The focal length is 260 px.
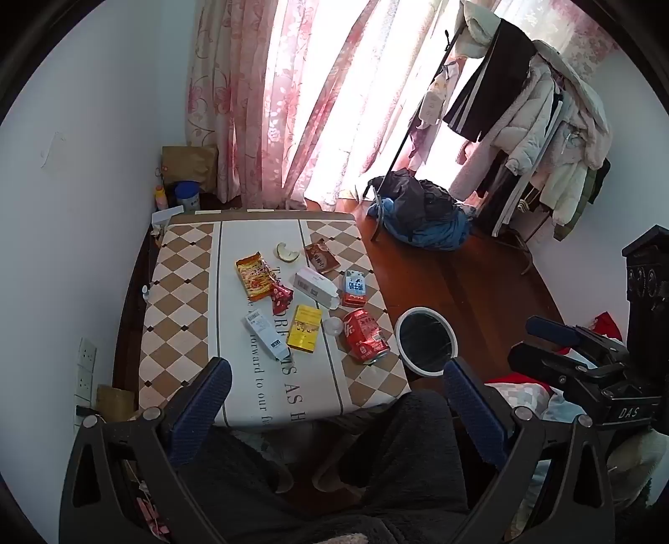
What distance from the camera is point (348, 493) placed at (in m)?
0.64

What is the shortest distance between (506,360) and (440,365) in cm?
68.5

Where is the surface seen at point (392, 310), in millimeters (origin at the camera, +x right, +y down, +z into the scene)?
(261, 118, 1145)

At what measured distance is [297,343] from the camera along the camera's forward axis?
48.9 centimetres

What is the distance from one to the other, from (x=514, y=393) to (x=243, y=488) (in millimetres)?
676

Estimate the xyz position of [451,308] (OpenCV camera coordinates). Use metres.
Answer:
(0.611, 0.127, 1.247)

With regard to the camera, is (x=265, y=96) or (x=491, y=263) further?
(x=491, y=263)

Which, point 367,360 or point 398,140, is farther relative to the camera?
point 398,140

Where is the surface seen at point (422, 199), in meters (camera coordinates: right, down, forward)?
(0.453, -0.442, 1.238)

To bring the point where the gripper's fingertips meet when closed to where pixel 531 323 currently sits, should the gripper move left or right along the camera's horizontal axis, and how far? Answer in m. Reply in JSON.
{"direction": "right", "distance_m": 0.181}

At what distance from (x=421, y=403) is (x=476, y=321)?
990mm

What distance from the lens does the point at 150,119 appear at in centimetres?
72.6

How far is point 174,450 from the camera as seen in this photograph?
0.06 metres

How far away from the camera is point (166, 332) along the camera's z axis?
16.92 inches

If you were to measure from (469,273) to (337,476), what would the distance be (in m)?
1.35

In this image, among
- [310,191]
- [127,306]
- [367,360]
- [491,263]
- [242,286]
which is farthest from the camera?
[491,263]

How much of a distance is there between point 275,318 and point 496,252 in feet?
6.03

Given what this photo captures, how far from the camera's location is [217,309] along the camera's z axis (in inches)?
19.48

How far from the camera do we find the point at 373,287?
24.77 inches

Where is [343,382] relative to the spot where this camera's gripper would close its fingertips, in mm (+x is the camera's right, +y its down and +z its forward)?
(15, 157, 346)

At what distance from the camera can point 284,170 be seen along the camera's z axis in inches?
45.15

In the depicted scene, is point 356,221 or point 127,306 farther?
point 356,221

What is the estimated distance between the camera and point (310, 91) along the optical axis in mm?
876

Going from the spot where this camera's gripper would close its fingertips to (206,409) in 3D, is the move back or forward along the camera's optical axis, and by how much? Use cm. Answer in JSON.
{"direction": "back", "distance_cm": 4.8}

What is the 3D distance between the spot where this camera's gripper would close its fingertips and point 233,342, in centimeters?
39.7

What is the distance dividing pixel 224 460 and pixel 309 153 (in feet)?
3.87

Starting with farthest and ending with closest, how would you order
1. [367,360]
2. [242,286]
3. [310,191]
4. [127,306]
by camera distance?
[310,191]
[127,306]
[242,286]
[367,360]
